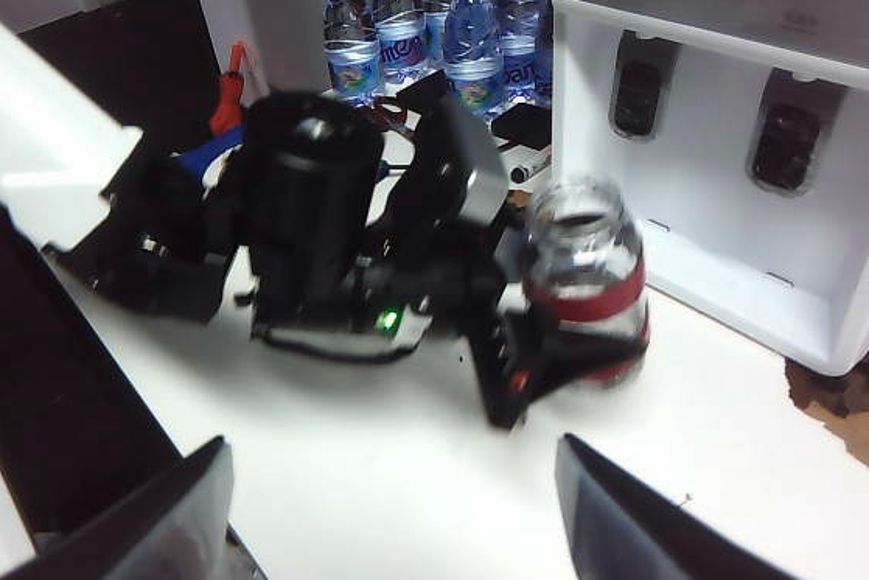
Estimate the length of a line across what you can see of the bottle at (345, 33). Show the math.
Physical size ≈ 6.0 cm
Opposite edges: (324, 35), (375, 31)
Size in the image = √((375 - 324)² + (35 - 31)²) = 51 px
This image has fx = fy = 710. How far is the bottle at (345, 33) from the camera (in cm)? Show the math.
Depth = focal length · physical size / size in the image = 710 · 6.0 / 51 = 83.5 cm
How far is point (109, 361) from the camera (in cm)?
60.9
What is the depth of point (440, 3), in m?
0.821
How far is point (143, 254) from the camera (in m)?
0.350
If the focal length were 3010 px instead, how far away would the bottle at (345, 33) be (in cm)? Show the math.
Depth = focal length · physical size / size in the image = 3010 · 6.0 / 51 = 354.1 cm
